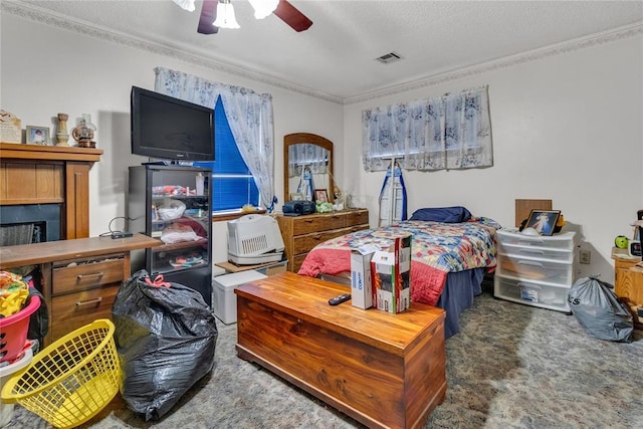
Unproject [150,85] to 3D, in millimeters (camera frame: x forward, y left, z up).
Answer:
(2947, 1564, 1174)

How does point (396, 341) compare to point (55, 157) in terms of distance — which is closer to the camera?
point (396, 341)

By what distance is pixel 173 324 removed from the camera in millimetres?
1746

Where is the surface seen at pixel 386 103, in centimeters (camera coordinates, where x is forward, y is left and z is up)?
(446, -90, 153)

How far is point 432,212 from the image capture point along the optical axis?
12.5 ft

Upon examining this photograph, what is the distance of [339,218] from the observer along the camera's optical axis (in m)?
4.13

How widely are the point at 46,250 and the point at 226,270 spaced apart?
1.55 m

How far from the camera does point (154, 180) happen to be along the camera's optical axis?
263cm

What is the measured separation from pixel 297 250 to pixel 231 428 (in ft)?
7.21

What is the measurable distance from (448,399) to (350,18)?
8.94ft

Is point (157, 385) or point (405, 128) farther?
point (405, 128)

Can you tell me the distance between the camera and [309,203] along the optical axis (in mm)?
3863

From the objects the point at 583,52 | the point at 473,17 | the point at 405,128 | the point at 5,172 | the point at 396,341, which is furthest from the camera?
the point at 405,128

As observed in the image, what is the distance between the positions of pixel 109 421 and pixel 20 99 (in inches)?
90.0

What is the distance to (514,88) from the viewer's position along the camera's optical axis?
3459mm

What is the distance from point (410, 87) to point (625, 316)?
3.20m

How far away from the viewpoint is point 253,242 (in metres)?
3.23

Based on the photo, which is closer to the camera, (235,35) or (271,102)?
(235,35)

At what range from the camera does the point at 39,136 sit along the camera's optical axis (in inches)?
92.4

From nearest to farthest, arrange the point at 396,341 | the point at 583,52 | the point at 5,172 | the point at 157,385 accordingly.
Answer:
1. the point at 396,341
2. the point at 157,385
3. the point at 5,172
4. the point at 583,52

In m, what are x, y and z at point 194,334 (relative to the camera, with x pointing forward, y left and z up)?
(1.76, 0.69, -0.65)

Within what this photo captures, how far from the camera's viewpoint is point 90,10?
2.43 m

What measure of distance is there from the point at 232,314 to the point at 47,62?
240 cm
